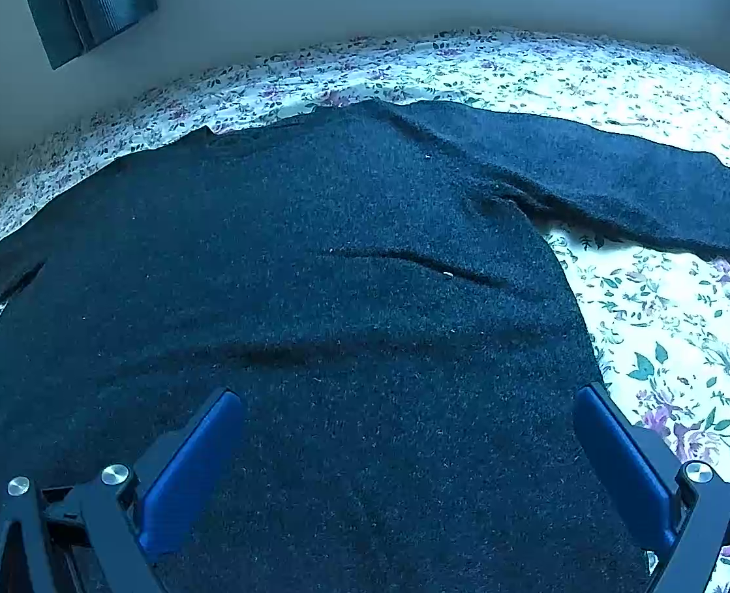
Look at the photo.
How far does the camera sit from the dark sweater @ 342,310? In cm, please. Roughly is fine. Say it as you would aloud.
Twenty-two centimetres
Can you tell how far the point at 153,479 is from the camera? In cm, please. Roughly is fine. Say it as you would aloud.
Seven centimetres
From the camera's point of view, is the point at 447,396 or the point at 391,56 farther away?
The point at 391,56
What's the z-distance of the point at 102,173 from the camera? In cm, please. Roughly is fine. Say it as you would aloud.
Forty-four centimetres
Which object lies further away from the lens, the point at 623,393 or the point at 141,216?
The point at 141,216
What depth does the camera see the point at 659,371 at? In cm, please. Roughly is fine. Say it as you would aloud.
Sixteen centimetres
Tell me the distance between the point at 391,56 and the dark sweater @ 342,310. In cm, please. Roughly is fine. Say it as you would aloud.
Forty-eight centimetres
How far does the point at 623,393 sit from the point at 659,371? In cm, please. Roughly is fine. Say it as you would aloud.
Three centimetres
